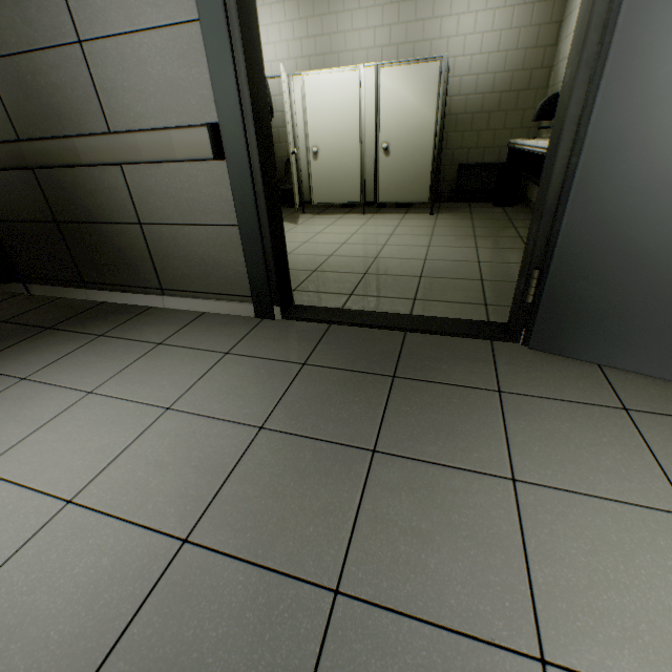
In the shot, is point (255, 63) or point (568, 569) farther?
point (255, 63)

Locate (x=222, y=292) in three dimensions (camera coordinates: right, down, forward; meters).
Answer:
(-0.83, -0.32, 2.44)

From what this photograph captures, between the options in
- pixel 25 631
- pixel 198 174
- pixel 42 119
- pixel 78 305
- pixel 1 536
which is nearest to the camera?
pixel 25 631

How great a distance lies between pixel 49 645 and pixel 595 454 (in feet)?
5.85

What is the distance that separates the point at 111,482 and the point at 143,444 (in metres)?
0.18

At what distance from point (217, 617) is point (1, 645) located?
544mm

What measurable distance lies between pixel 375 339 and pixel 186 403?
3.63 ft

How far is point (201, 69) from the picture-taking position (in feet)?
5.76

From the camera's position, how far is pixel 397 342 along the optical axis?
6.64ft

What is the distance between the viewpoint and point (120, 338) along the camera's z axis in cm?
225

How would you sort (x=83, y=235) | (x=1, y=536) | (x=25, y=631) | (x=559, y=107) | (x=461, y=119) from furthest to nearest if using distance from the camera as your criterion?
(x=461, y=119) > (x=83, y=235) > (x=559, y=107) > (x=1, y=536) > (x=25, y=631)

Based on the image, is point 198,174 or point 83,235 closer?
point 198,174

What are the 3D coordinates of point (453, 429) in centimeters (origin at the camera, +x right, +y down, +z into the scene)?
(49, 39, 140)

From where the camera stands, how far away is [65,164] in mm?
2246

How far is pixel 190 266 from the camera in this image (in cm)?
241

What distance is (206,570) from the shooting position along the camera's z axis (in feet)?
3.22

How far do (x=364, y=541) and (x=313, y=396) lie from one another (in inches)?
28.3

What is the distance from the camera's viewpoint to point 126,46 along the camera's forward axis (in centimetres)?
181

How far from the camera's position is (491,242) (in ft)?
12.5

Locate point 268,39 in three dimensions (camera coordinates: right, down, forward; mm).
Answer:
(-1170, -5124, 5805)

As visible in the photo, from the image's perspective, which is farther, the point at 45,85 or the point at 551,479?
the point at 45,85

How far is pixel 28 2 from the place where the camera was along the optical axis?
6.07 feet

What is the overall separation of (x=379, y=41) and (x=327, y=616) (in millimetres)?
7099
